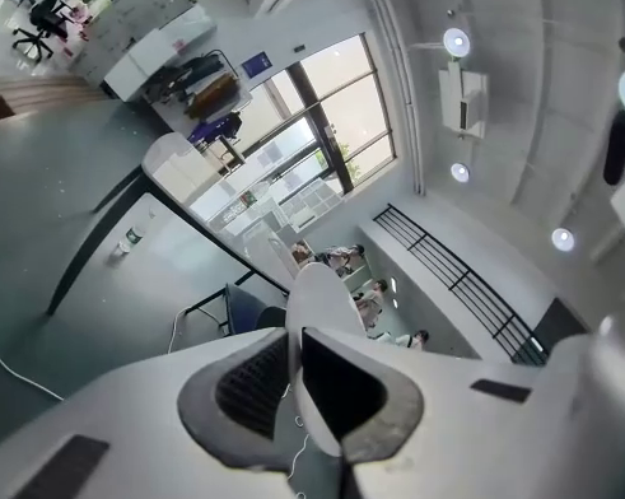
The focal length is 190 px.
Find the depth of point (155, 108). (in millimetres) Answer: 1949 mm
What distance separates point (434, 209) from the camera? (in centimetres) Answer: 524.5 cm
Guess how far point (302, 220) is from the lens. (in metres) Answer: 3.884 m
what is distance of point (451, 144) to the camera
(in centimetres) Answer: 443.3 cm
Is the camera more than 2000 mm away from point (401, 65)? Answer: yes
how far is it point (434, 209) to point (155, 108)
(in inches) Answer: 276.7 in
